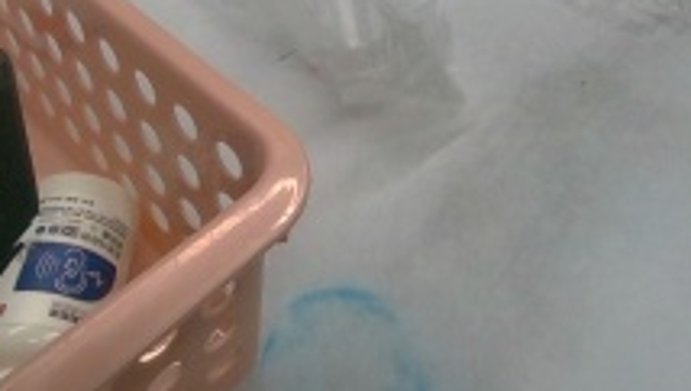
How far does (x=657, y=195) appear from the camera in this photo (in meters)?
0.241

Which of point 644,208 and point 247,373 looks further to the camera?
point 644,208

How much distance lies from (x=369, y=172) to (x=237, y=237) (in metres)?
0.123

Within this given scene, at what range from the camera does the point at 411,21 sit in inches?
11.42

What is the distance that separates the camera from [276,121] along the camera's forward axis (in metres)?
0.136

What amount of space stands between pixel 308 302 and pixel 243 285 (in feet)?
0.187

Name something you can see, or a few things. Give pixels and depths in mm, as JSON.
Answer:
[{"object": "small white bottle", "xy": [56, 273], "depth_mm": 169}]

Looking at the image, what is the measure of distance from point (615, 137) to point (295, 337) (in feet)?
0.460

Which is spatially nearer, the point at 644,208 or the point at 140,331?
the point at 140,331

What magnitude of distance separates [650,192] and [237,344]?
0.153m

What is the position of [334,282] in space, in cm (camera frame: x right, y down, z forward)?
(-0.3, 2.5, 21.2)

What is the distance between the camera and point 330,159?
241 mm

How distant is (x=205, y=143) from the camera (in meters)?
0.151

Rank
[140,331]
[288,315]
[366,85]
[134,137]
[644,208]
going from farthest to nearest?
[366,85]
[644,208]
[288,315]
[134,137]
[140,331]

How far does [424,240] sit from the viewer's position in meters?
0.223

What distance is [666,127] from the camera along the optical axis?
0.860 feet

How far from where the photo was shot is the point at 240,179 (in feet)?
0.482

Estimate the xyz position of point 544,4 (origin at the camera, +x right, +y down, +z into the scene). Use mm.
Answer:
(88, -84, 304)
